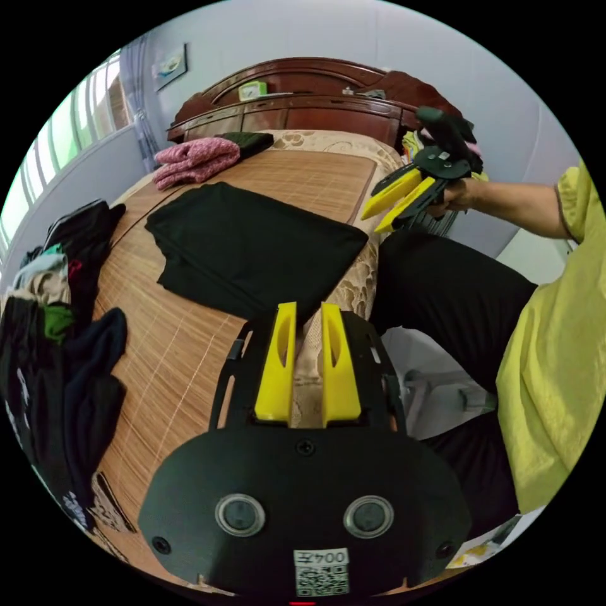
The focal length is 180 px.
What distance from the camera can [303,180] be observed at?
589mm

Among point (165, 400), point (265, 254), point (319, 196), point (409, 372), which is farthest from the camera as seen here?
point (409, 372)

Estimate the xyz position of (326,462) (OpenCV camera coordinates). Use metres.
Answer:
(0.007, 0.047, 0.042)

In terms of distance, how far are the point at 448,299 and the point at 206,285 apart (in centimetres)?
50.2

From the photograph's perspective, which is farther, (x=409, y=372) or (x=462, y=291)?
(x=409, y=372)

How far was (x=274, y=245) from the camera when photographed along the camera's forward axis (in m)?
0.375

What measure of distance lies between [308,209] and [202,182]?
0.659 metres

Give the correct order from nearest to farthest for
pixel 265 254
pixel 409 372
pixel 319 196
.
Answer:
pixel 265 254 < pixel 319 196 < pixel 409 372

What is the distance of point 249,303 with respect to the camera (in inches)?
12.03

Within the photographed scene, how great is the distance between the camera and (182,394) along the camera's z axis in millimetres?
237

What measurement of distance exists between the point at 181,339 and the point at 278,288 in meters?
0.208

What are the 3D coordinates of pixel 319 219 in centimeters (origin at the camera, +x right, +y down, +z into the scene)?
(3.7, -22.0, 40.4)

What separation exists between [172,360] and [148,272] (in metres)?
0.303

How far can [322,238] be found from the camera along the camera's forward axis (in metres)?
0.382

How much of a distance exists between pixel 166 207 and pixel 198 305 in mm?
494

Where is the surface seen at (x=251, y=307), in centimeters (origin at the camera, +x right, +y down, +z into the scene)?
(-9.2, -0.4, 30.2)

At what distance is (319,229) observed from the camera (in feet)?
1.297

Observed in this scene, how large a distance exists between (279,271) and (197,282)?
17.9 centimetres

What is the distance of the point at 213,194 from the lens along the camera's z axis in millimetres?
518

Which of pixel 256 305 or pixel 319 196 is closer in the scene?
pixel 256 305

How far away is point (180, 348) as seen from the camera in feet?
0.906

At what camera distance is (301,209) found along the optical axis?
0.432 meters

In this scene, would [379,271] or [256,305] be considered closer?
[256,305]
